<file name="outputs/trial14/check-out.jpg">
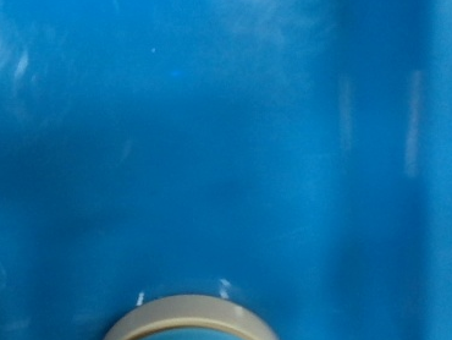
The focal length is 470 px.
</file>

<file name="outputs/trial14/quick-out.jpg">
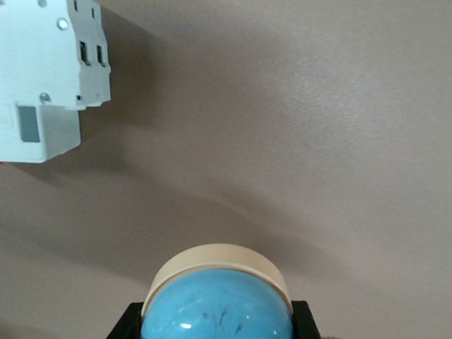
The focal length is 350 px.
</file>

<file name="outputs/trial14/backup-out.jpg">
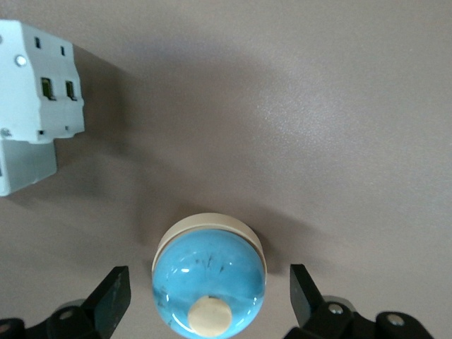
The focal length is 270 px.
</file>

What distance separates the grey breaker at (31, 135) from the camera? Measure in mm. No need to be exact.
Somewhere near 107 millimetres.
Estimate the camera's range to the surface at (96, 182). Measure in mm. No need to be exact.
About 145 millimetres.
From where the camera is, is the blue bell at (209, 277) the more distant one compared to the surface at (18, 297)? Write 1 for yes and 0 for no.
0
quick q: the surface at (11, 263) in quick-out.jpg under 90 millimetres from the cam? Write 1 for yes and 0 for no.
0
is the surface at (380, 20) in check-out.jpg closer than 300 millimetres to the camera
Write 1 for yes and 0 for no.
1
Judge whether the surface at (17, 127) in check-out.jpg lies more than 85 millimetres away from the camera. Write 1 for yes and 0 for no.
1
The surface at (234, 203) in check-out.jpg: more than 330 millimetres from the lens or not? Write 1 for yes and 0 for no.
0
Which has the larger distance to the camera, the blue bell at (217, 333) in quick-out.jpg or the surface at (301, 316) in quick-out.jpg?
Probably the surface at (301, 316) in quick-out.jpg.
